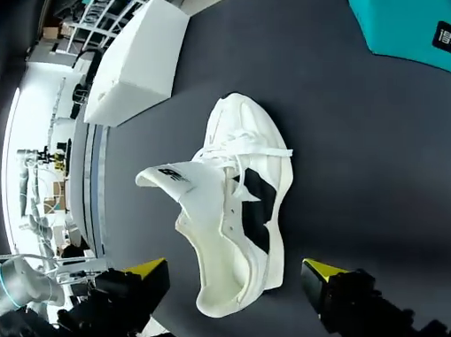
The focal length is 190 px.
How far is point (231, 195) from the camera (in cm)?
18.2
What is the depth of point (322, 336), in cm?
21.3
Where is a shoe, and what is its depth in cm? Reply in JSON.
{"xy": [239, 243], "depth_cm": 17.7}
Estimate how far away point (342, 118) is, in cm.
19.4
